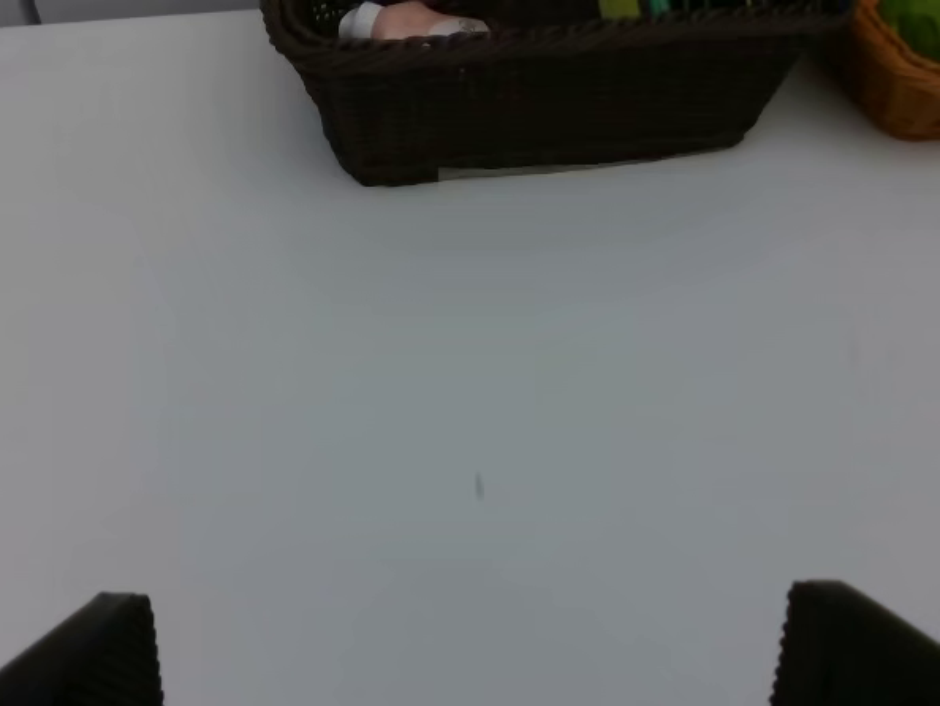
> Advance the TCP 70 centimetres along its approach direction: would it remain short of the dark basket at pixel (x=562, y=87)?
no
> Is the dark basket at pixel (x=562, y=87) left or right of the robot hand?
right
